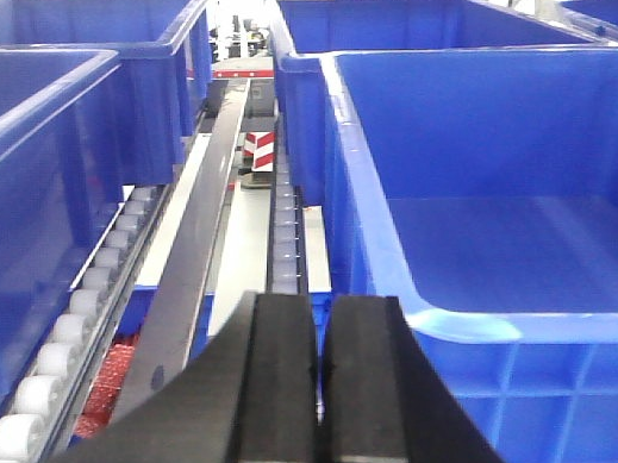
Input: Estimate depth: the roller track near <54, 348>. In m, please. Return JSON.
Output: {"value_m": 0.438}
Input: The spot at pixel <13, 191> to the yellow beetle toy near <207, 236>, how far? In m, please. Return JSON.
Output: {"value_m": null}
